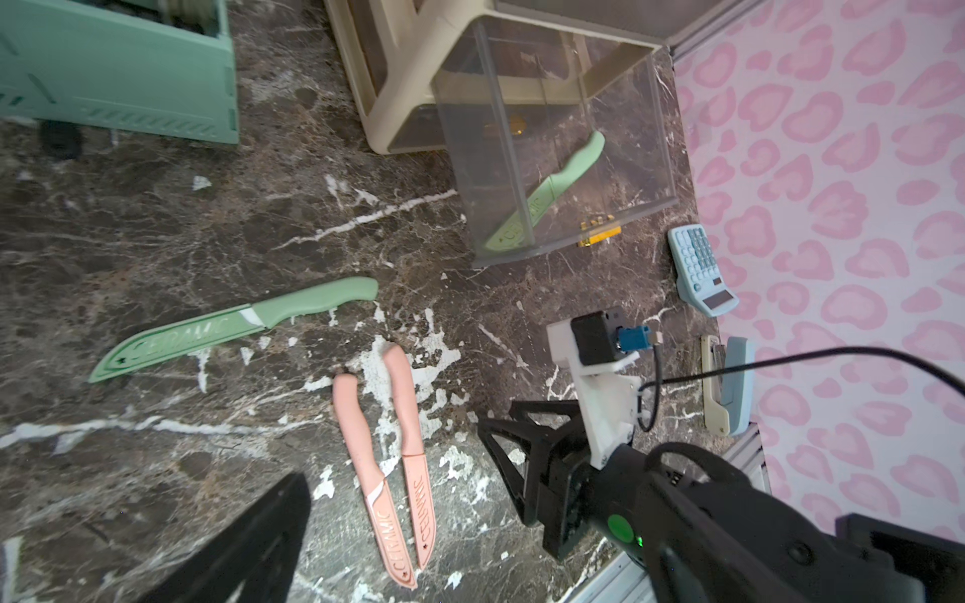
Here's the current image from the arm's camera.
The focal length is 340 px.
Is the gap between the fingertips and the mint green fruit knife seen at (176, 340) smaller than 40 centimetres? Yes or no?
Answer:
yes
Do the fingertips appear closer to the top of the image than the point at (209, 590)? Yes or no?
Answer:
yes
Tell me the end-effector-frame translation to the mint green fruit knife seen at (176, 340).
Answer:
18.1 centimetres left; 2.6 centimetres down; 11.3 centimetres forward
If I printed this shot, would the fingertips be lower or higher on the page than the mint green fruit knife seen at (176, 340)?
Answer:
lower
